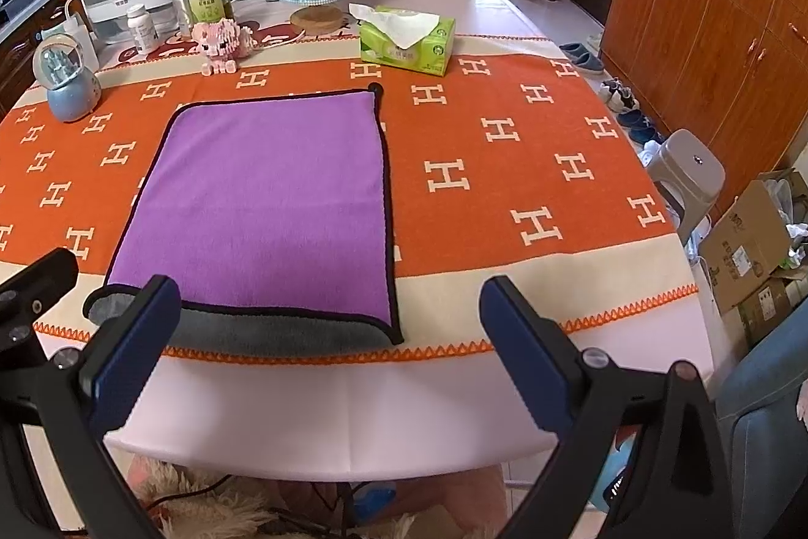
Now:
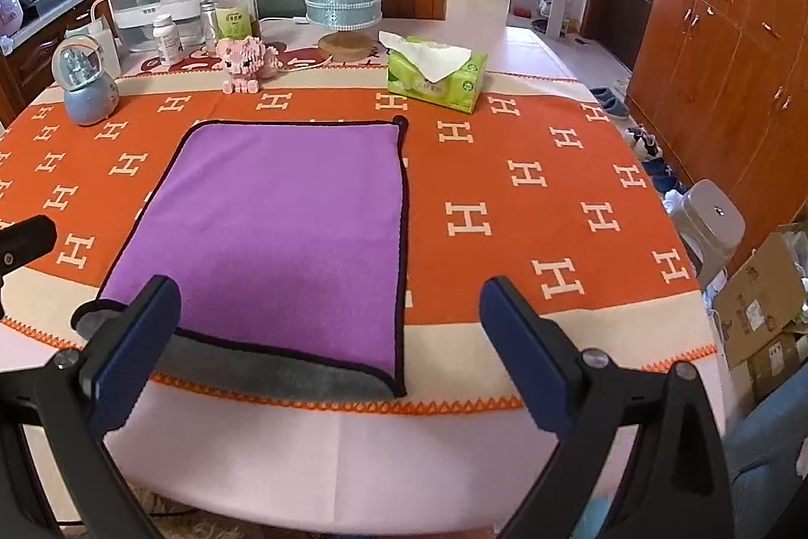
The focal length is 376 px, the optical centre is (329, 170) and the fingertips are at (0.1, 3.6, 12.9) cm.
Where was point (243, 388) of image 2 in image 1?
[252, 351]
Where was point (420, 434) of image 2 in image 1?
[421, 378]
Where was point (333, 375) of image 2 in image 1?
[334, 329]
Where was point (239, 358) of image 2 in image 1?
[246, 322]
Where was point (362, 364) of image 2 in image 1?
[360, 315]
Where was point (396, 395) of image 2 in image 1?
[395, 343]
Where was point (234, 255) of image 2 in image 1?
[229, 230]
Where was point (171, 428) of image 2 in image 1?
[190, 398]
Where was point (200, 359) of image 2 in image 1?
[209, 328]
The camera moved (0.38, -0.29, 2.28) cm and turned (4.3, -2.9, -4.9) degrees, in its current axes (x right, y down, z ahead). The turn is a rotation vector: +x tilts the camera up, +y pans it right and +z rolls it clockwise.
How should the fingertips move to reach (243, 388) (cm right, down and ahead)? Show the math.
In image 1: (252, 351)
Lens distortion: too large to triangulate
Estimated depth ≈ 24.5 cm
Right of the camera ≈ -6.5 cm
Down from the camera ≈ 16.5 cm
From the fingertips = (right, down, depth) − fingertips = (-6.5, 16.5, 24.5) − (0.1, 3.6, 12.9) = (-6.6, 12.9, 11.6) cm
Between the fingers? no
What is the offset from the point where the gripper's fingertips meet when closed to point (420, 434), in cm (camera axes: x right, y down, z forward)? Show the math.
In image 1: (421, 378)
Lens distortion: too large to triangulate
Estimated depth ≈ 22.1 cm
Right of the camera ≈ 6.8 cm
Down from the camera ≈ 19.5 cm
From the fingertips = (right, down, depth) − fingertips = (6.8, 19.5, 22.1) − (0.1, 3.6, 12.9) = (6.7, 15.9, 9.2) cm
Between the fingers? no
